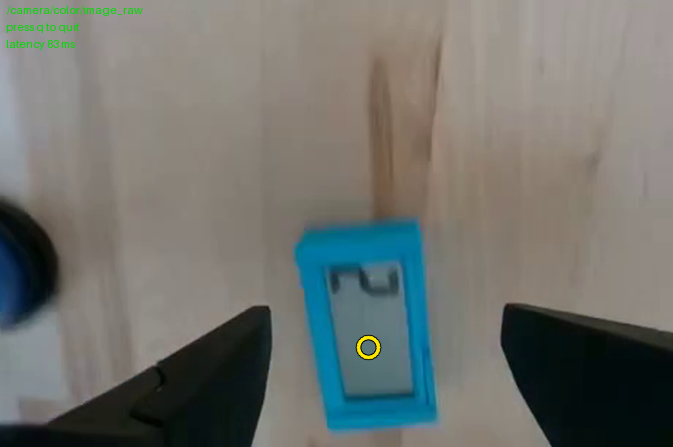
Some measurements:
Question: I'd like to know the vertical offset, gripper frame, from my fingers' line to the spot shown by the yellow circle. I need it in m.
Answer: down 0.02 metres

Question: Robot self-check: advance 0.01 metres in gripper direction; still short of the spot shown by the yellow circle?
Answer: yep

